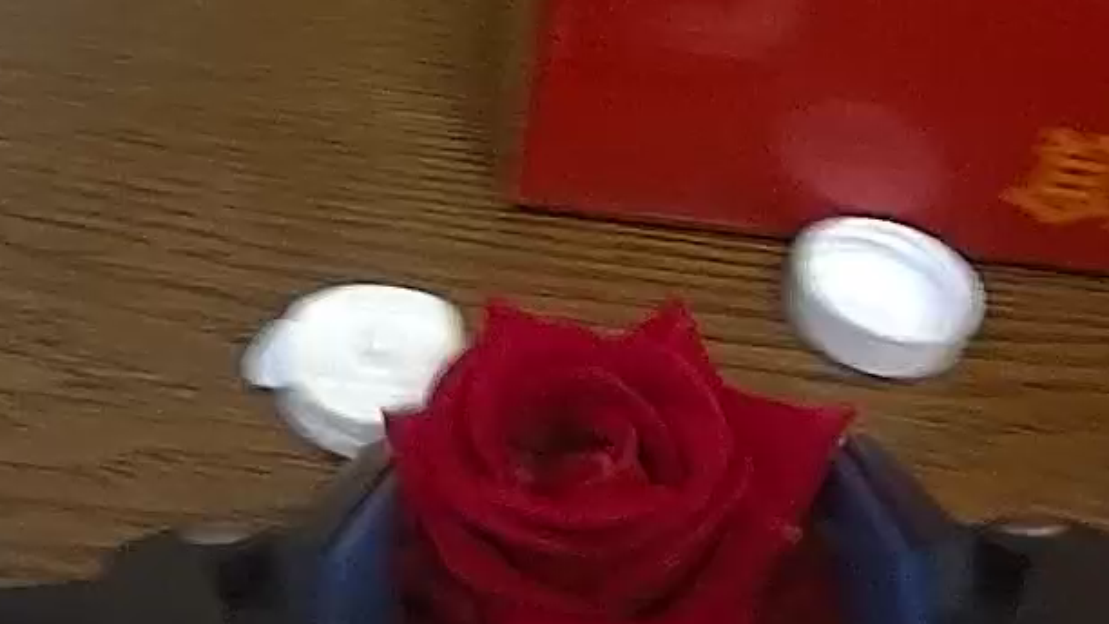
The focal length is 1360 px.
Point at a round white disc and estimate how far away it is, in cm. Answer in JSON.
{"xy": [361, 361], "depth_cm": 18.3}
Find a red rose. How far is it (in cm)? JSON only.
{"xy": [611, 497], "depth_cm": 12.8}
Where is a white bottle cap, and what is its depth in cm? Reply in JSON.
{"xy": [883, 298], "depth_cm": 21.4}
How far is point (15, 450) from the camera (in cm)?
16.8
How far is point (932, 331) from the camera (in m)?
0.211
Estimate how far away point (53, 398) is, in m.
0.177
